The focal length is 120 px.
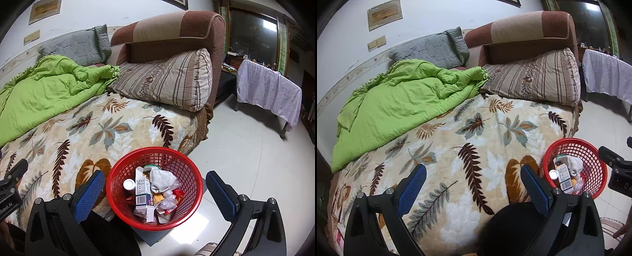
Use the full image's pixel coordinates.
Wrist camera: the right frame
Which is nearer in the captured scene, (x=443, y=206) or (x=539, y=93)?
(x=443, y=206)

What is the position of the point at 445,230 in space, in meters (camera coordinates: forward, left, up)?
(0.187, 0.059, -0.210)

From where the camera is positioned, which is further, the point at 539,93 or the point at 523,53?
the point at 523,53

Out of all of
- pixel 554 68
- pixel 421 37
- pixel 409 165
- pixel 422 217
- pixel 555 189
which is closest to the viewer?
pixel 555 189

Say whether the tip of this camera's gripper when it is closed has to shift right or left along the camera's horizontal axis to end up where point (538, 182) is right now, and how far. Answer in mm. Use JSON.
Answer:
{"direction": "right", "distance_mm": 50}

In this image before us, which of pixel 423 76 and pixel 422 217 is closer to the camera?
pixel 422 217

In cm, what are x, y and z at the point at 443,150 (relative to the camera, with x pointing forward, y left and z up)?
(40.3, 10.4, -6.3)

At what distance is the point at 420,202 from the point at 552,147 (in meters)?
0.376

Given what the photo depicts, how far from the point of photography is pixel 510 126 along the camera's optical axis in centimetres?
42.5

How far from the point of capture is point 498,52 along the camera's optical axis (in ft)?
2.643

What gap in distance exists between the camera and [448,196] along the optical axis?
0.255 metres

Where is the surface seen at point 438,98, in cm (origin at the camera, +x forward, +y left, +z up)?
(75.0, 23.0, 21.4)

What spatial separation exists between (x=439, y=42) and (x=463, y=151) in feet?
3.051

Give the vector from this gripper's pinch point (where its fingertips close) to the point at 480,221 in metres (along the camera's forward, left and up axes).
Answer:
(0.072, -0.013, -0.155)

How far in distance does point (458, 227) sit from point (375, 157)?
525 mm

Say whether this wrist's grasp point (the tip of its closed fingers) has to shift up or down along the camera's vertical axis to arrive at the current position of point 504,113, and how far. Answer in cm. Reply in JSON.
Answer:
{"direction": "up", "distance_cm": 11.3}

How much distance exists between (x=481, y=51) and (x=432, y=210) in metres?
1.067

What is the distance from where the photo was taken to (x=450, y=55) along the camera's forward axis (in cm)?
86.9

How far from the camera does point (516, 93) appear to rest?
58.3 centimetres

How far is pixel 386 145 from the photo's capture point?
52.3 centimetres

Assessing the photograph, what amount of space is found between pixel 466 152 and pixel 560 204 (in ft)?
1.072

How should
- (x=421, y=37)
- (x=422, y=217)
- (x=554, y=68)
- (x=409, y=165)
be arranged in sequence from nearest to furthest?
(x=422, y=217) → (x=409, y=165) → (x=554, y=68) → (x=421, y=37)

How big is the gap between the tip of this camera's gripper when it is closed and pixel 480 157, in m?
0.209

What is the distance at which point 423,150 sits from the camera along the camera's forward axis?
16.64 inches

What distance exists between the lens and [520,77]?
59.4 centimetres

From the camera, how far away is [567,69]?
14.70 inches

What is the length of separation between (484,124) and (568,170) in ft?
1.122
